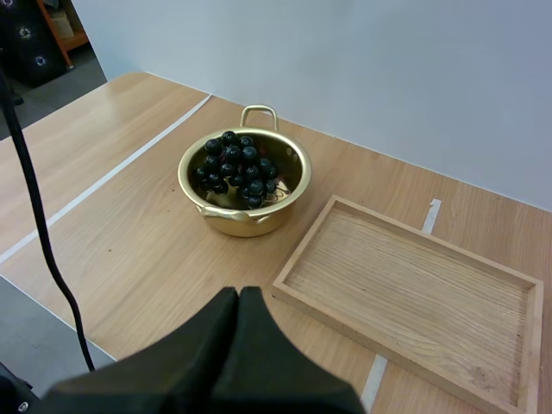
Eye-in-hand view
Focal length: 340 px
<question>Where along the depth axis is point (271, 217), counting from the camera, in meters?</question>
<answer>0.397 m.</answer>
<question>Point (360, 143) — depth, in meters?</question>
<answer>0.559 m.</answer>
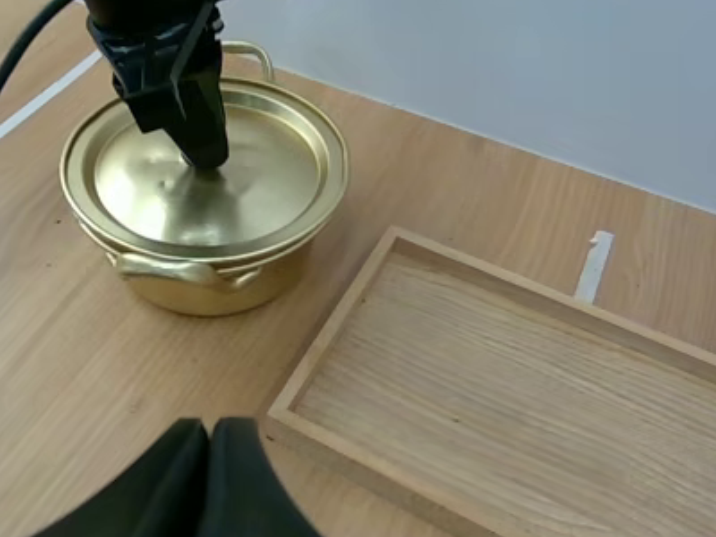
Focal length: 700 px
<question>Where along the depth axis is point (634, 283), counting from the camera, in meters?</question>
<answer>0.477 m.</answer>
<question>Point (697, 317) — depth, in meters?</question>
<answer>0.462 m.</answer>
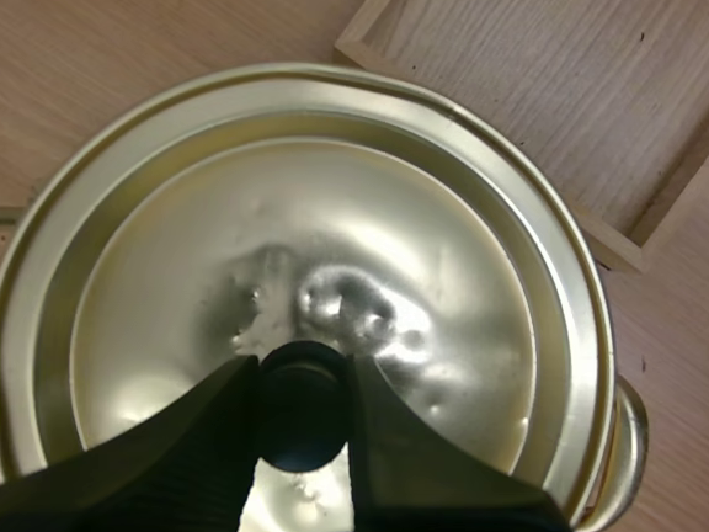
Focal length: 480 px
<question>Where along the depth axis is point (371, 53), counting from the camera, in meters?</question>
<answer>0.189 m.</answer>
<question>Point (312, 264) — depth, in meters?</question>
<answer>0.141 m.</answer>
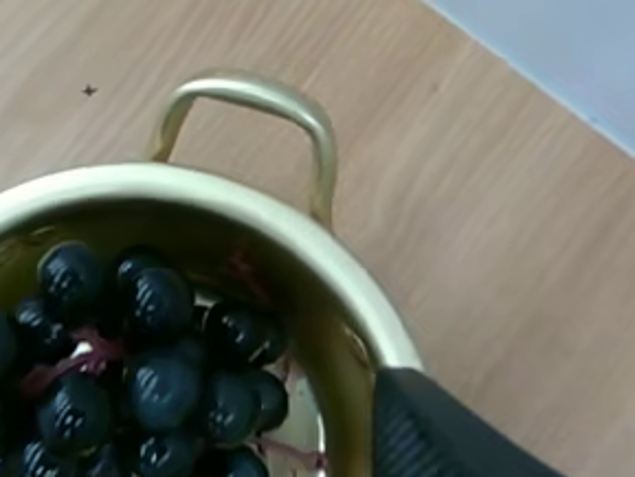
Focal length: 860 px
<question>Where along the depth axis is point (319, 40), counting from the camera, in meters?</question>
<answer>0.334 m.</answer>
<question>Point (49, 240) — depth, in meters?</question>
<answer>0.253 m.</answer>
